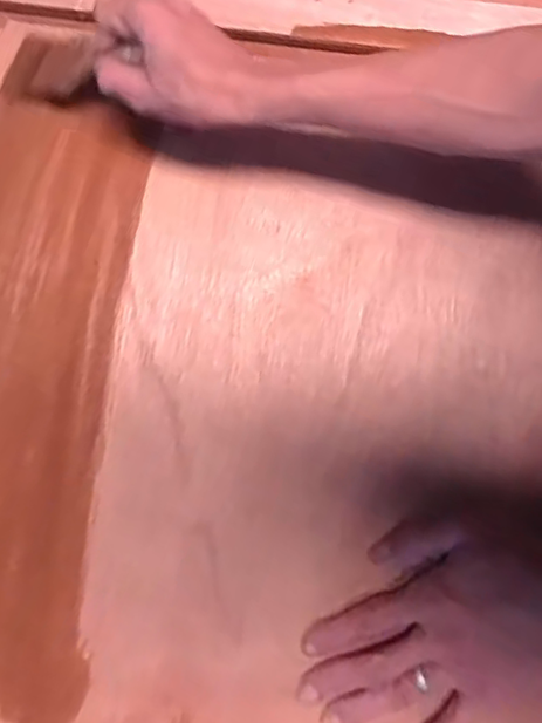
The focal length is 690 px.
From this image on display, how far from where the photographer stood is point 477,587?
0.447 m

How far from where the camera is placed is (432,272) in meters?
0.495

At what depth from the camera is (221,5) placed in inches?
19.58

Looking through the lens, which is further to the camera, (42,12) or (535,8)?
(42,12)

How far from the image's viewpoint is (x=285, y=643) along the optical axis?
490 mm

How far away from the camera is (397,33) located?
0.486 metres

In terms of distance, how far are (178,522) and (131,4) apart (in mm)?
336

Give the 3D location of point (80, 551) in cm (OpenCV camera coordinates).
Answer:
(-12.1, 11.2, 51.6)

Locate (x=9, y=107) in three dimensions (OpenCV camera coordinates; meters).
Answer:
(-0.202, -0.197, 0.517)

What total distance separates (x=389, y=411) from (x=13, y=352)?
267mm

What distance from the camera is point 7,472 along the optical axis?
1.712ft

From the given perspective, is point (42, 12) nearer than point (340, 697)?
No

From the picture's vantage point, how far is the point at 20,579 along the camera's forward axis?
51.3cm

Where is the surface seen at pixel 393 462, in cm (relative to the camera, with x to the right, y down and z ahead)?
(8.5, 6.1, 49.5)

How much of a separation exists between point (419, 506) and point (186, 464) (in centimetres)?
15.8

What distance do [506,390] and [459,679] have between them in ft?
0.554

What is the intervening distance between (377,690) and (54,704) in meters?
0.195

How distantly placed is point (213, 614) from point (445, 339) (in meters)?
0.229

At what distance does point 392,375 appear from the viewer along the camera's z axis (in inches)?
19.63

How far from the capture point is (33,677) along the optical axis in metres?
0.506
